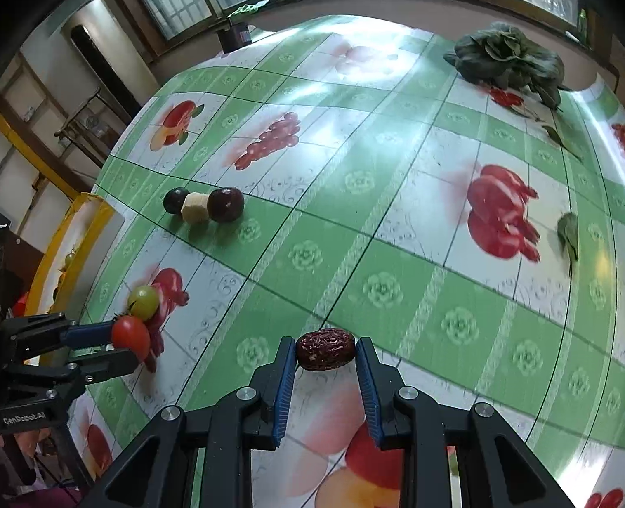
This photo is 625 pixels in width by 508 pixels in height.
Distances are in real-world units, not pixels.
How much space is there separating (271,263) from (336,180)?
79 mm

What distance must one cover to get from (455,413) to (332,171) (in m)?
0.178

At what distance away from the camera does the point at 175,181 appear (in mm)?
257

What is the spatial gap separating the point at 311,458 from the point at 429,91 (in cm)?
35.0

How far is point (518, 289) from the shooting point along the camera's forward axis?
11.6cm

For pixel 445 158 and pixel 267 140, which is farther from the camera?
pixel 267 140

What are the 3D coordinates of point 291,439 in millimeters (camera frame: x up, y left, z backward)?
(-101, 12, -112)

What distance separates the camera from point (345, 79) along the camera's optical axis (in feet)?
0.883

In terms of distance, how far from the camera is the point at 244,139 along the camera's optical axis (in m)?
0.252

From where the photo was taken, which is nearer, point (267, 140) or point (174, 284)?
point (174, 284)

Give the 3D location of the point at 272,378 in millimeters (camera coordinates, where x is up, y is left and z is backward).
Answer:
(-45, 15, -85)

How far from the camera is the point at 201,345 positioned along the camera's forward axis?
6.01 inches

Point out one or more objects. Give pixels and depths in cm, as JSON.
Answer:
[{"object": "green-and-white fruit-print oilcloth counter", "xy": [385, 252], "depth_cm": 15.0}, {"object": "wrinkled dark-red jujube date", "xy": [325, 350], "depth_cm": 11.1}]

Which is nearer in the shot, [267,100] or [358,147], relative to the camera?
[358,147]

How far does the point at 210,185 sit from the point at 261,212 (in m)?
0.081

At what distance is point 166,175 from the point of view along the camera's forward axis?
0.274 meters

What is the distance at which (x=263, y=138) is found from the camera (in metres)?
0.242

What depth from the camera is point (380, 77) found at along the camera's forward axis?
0.260 m
